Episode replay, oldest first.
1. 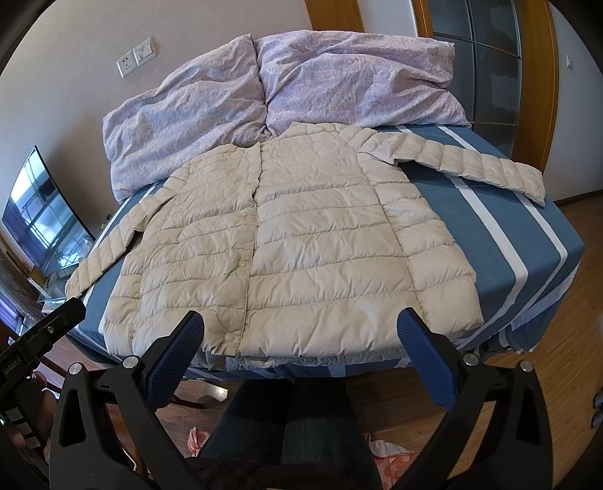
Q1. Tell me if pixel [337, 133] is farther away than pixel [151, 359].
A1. Yes.

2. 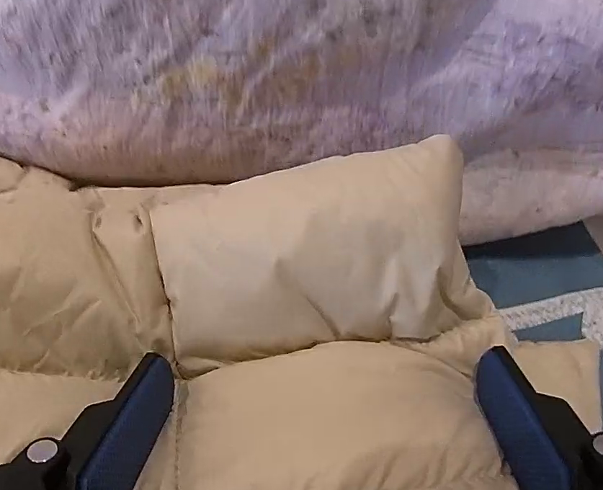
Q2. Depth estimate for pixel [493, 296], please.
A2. About 6.5 inches from the camera.

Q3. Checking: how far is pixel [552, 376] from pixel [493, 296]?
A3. 2.2 inches or so.

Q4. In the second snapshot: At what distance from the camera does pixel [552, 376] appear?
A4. I'd estimate 4.4 inches.

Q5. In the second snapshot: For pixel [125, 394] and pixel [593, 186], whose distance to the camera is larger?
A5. Looks like pixel [593, 186].

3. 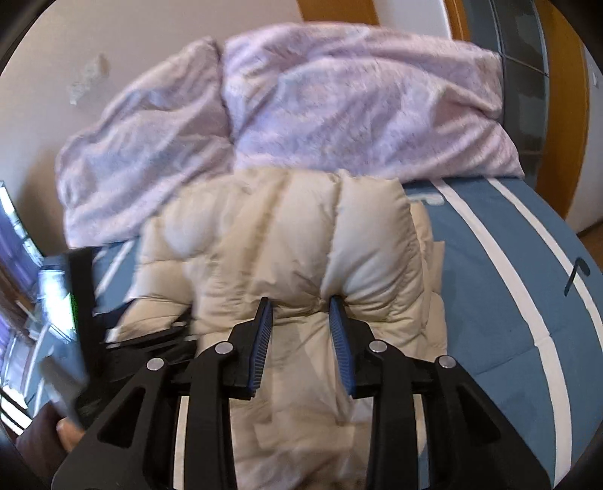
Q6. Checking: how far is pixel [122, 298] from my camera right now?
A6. About 11.9 inches from the camera.

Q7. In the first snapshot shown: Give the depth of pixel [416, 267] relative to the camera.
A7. 8.8 inches, roughly.

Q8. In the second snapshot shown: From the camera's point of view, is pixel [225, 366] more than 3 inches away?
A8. Yes.

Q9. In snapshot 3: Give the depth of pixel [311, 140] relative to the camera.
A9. About 13.4 inches.

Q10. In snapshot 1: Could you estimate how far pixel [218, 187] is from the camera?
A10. I'd estimate 17.4 inches.

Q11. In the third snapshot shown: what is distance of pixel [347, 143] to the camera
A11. Depth: 13.1 inches.

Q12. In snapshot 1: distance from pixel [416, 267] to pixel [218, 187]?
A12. Somewhere around 15.3 inches.

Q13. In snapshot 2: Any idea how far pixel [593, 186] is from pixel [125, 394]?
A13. 7.2 inches

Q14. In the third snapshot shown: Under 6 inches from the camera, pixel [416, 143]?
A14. No.

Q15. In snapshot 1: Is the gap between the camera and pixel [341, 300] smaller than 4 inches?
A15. No.

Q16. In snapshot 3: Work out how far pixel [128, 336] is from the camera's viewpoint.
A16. Close to 5.9 inches.

